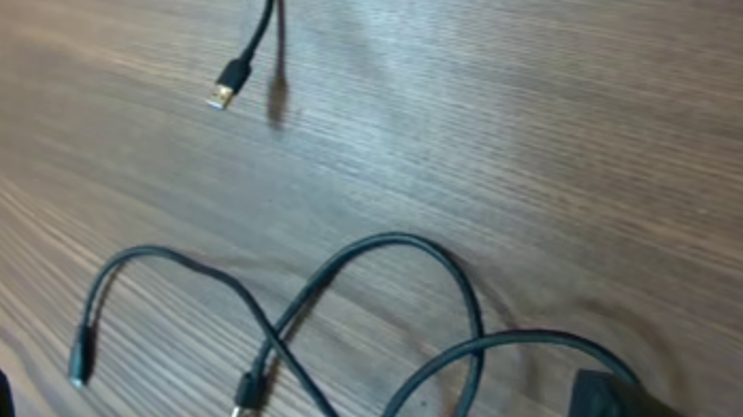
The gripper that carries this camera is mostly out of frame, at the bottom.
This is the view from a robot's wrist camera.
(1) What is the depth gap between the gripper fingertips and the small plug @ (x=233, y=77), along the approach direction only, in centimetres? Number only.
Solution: 34.0
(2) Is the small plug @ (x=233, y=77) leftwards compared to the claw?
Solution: Yes.
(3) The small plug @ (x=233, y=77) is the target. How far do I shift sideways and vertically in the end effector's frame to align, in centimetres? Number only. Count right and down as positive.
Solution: (-4.4, 6.6)
